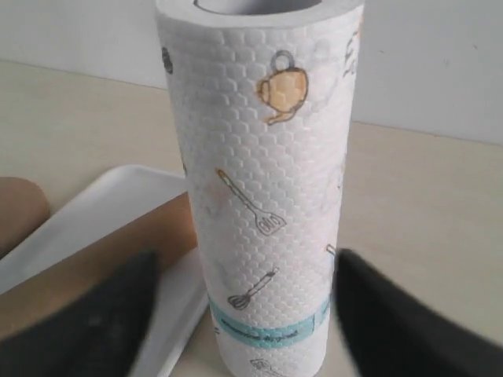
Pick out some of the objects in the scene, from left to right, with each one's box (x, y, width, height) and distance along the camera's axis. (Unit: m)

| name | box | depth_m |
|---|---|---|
| white plastic tray | [0, 165, 207, 212] | 0.445 |
| brown cardboard tube | [0, 193, 196, 146] | 0.343 |

